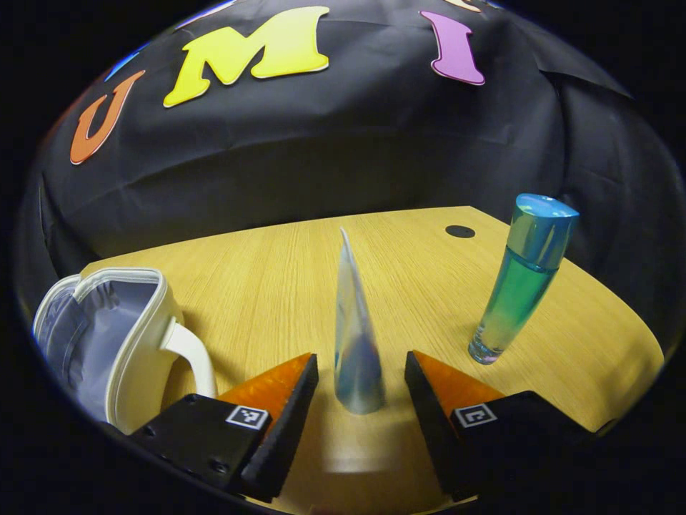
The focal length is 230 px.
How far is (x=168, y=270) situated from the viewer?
1.028ft

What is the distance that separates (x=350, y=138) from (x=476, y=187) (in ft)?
1.073

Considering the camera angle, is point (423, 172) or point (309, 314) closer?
point (309, 314)

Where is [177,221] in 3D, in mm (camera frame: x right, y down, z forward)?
(-355, -88, 389)

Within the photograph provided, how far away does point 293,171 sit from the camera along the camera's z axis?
15.21 inches

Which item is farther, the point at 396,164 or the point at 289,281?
the point at 396,164

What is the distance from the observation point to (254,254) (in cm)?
34.0

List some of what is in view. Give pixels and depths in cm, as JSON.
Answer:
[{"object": "blue cap", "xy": [539, 234], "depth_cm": 7.7}, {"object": "light wooden table", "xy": [411, 265], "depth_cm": 28.3}]

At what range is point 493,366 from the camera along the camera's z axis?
0.137 metres

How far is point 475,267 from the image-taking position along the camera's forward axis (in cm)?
26.4

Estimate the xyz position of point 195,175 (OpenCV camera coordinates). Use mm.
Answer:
(-287, -177, 346)

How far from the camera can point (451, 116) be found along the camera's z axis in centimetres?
36.1

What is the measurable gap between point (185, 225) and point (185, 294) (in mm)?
225

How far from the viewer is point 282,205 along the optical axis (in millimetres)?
423

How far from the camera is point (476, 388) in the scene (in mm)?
81

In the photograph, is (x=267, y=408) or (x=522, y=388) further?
(x=522, y=388)

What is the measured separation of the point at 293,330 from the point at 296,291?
0.061 m

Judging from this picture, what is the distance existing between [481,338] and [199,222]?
50.4cm
